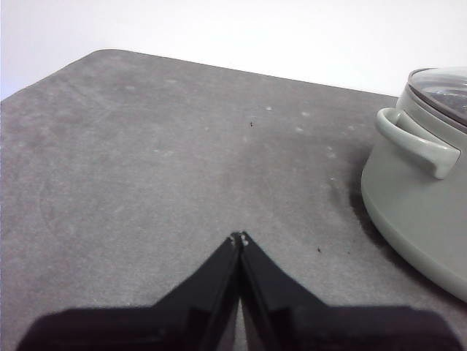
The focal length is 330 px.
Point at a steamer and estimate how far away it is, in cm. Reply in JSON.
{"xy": [415, 213], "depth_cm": 27.2}
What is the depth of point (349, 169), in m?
0.443
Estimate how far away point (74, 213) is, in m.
0.297
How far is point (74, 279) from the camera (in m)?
0.242
